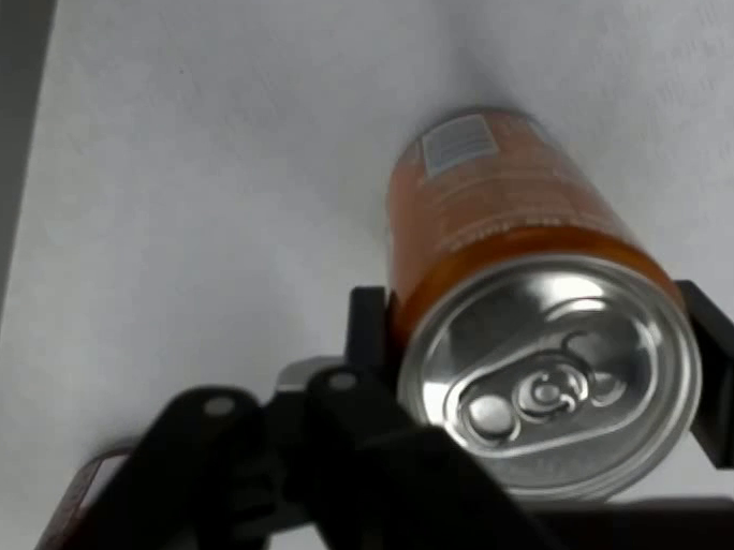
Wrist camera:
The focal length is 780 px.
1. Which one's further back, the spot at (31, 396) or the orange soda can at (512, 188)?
Probably the spot at (31, 396).
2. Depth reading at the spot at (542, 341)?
It's about 139 millimeters away.
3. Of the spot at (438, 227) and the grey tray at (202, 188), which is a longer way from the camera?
The grey tray at (202, 188) is further away.
